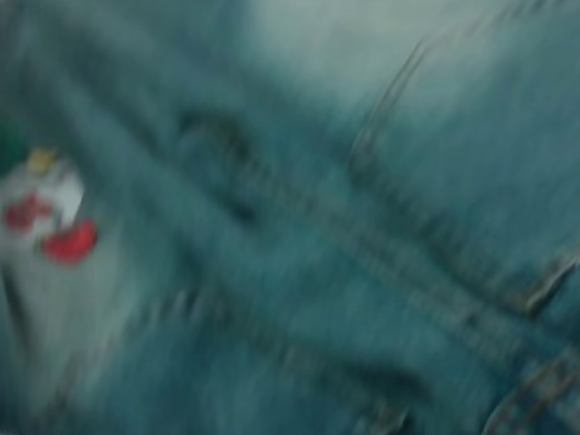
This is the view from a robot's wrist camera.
point-to-point distance the player at (38, 208)–pixel (43, 299): 2.2in.
depth to pixel (461, 148): 13.8in.
extra camera distance pixel (195, 203) compared to pixel (516, 289): 3.4in.
the player at (38, 208) distance from lens: 17.4in.
